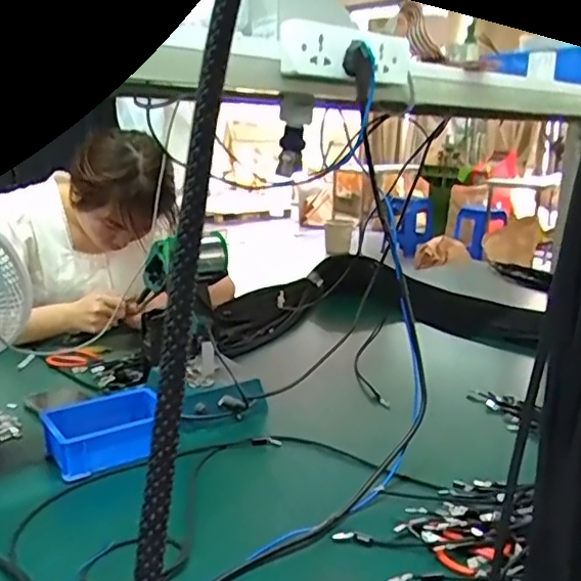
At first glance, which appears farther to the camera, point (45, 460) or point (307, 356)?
point (307, 356)

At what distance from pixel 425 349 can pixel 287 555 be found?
28.75 inches

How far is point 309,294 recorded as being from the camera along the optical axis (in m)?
1.412

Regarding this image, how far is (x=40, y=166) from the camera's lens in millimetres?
1626

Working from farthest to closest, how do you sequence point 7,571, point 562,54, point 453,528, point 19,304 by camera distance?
point 562,54
point 19,304
point 453,528
point 7,571

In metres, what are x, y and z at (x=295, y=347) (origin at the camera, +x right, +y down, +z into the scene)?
(0.009, 0.117, 1.273)

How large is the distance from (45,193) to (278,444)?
0.710m

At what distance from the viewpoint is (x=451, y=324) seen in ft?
4.204

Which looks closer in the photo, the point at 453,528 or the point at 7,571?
the point at 7,571

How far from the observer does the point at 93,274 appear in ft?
4.159

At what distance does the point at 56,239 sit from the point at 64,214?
52 millimetres

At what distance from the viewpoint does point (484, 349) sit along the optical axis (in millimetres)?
1119

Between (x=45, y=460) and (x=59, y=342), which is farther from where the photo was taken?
(x=59, y=342)

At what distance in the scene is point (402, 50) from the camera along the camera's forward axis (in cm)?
66.8

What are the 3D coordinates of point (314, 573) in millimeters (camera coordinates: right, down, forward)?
(22, 261, 572)

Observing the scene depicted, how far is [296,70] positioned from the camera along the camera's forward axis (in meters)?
0.607

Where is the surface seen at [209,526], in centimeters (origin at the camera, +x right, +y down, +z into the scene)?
(-8.3, 24.1, 63.5)

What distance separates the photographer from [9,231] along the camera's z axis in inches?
44.21

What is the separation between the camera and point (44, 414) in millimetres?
746

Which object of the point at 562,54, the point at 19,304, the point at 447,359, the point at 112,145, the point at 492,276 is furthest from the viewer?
the point at 492,276

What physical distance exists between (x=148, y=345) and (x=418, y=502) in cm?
48.3

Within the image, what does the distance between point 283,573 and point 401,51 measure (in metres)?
0.540

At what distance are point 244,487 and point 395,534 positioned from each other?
0.589 feet
